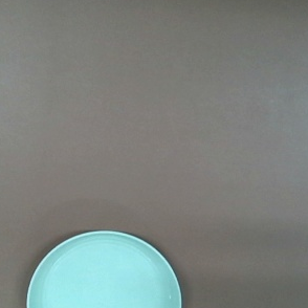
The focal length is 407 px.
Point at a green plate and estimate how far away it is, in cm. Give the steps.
Position in the image: (105, 304)
Endpoints: (26, 304), (181, 304)
Span in the image = 181 - 26 = 155 px
Real span ≈ 19.9 cm
Distance from the camera = focal length × real span / span in the image = 407 × 19.9 / 155 = 52.3 cm
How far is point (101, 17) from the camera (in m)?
0.491
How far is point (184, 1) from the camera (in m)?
0.489
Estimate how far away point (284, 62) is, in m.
0.501
